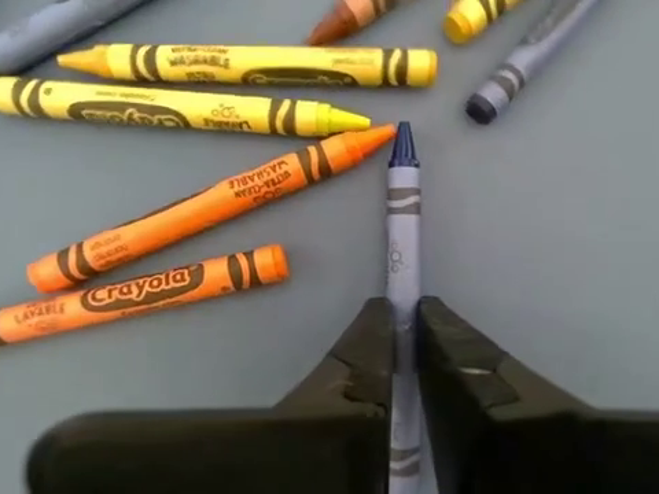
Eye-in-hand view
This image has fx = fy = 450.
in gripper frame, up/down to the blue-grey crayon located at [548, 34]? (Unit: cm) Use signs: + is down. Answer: -6.6
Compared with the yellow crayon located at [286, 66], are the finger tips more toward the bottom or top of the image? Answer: bottom
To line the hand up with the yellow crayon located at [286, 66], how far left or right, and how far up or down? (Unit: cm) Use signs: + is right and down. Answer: (-3.0, -5.8)
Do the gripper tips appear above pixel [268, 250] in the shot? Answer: no
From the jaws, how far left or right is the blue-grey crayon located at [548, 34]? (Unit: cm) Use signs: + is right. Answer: 3.5
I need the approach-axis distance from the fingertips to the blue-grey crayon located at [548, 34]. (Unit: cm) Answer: 2.7
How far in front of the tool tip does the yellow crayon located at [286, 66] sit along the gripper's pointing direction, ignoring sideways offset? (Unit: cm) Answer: 2.0
